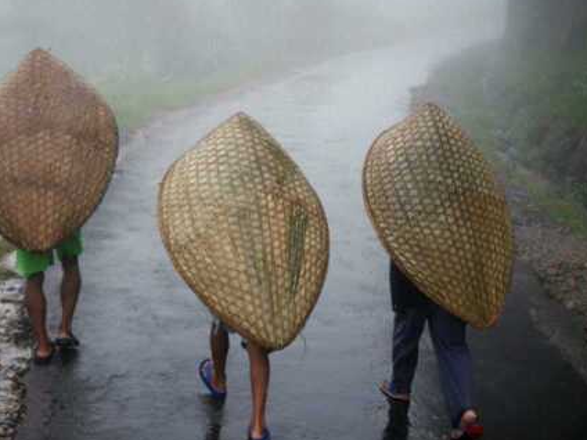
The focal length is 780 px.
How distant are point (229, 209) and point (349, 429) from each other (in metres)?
1.38

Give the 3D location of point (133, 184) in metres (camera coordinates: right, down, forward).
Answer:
(-2.01, -0.44, 9.69)

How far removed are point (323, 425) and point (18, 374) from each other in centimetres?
180

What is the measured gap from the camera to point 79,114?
4.76 m

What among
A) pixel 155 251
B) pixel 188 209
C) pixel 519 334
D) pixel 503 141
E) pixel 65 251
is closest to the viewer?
pixel 188 209

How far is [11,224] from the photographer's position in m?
4.35

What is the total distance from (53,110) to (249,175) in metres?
1.59

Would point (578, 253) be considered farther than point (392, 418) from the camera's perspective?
Yes

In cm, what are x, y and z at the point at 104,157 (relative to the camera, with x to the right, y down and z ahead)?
(-117, -39, 478)

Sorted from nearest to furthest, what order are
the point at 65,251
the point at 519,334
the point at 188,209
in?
the point at 188,209 → the point at 65,251 → the point at 519,334

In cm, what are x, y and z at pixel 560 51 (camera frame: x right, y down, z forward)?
(530, -335, 1569)

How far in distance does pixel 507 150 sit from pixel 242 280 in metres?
10.1

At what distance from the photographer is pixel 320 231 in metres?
3.86

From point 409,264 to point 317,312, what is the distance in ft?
7.55

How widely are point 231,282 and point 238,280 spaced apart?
34 millimetres

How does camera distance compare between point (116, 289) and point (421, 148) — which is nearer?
point (421, 148)

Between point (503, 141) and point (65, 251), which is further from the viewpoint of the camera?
point (503, 141)

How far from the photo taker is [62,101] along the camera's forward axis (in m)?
4.75

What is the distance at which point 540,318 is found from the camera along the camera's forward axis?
5911mm

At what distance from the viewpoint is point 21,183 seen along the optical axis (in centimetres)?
439

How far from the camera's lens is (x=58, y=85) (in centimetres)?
481

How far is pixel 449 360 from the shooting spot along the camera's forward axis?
398 cm

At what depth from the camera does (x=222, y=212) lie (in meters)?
3.69
